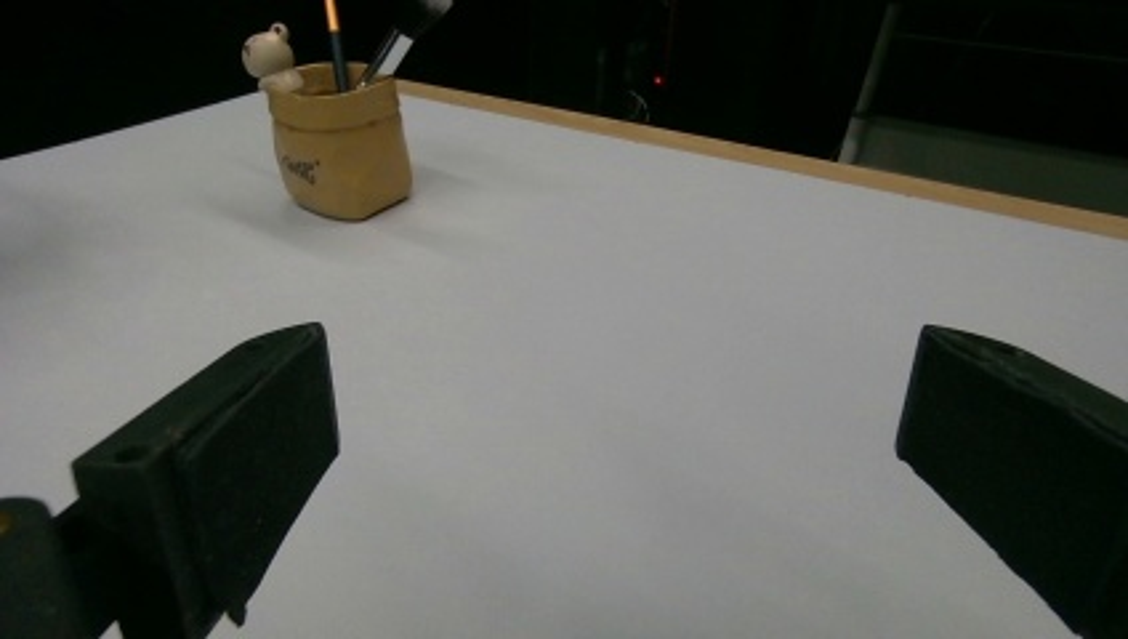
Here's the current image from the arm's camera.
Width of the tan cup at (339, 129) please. 7.9 centimeters
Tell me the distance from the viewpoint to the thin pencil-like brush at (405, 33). 32.8 centimeters
